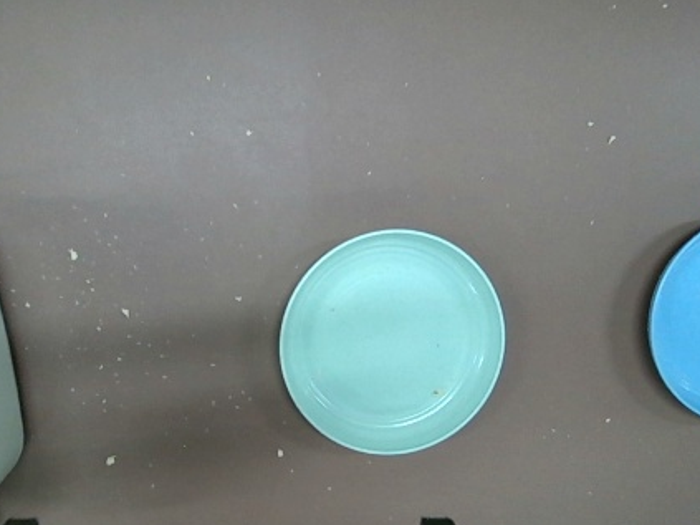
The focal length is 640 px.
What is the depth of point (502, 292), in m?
0.580
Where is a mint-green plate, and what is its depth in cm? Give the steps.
Location: (391, 338)
Edges: (280, 341), (503, 341)
Size in the image = 503 - 280 = 223 px
Actual size ≈ 19.8 cm
Depth = focal length · actual size / size in the image = 640 · 19.8 / 223 = 56.8 cm
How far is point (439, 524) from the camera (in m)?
0.144
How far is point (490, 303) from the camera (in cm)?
56.1
